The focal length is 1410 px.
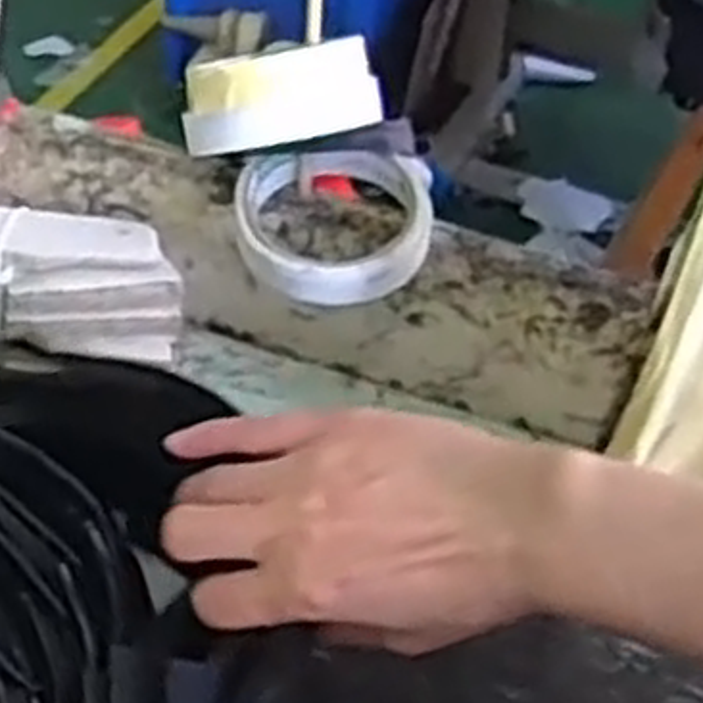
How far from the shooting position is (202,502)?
489mm

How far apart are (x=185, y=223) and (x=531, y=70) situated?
2238 mm

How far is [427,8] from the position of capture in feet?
8.77

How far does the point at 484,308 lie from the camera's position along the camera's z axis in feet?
2.33

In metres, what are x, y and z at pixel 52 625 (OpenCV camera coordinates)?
(-0.103, 0.095, 0.481)

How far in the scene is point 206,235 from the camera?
731 mm

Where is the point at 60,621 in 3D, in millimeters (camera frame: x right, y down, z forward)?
(-101, 94, 483)

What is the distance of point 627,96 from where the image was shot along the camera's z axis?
2.81 meters

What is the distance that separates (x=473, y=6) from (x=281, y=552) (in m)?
2.47

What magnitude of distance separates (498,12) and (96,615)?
2457mm

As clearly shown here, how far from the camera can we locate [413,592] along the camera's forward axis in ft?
1.49

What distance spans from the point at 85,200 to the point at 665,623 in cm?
43.5

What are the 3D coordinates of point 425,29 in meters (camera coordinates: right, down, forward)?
(0.141, -0.620, 2.744)

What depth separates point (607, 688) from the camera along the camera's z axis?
566 millimetres

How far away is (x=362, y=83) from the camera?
2.255ft

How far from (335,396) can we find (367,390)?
0.060 ft

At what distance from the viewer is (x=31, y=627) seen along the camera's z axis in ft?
1.57
